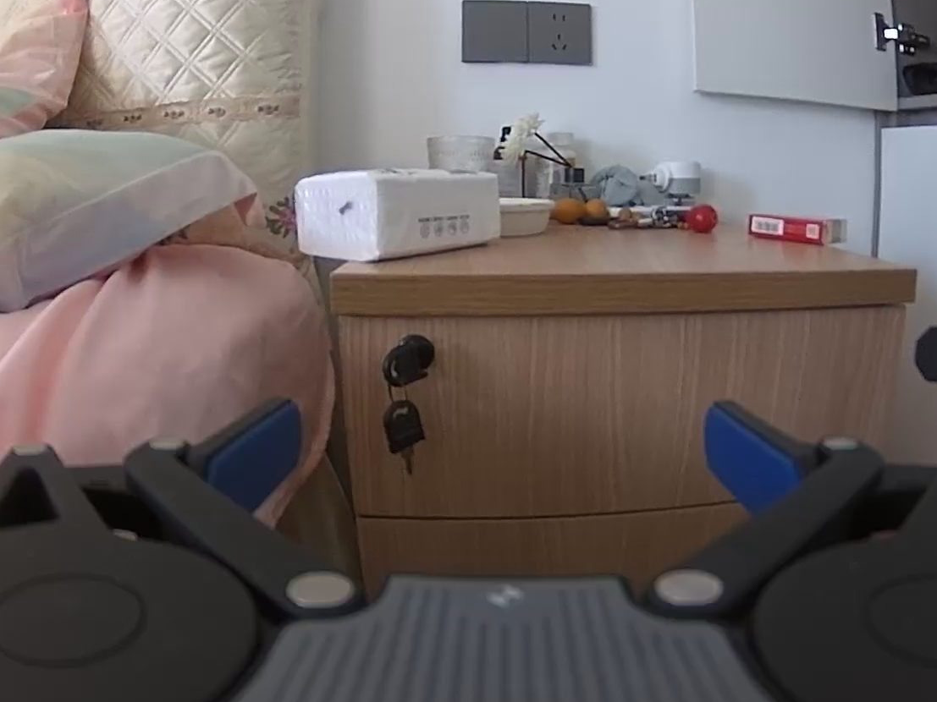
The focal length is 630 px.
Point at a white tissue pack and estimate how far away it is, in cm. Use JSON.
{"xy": [397, 213], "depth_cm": 40.6}
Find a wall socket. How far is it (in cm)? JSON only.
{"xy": [528, 31], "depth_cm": 78.5}
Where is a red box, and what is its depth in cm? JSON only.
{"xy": [795, 227], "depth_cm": 52.9}
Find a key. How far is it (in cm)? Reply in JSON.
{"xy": [403, 425], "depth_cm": 35.1}
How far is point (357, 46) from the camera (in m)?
0.768
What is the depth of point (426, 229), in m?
0.430
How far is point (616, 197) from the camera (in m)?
0.734
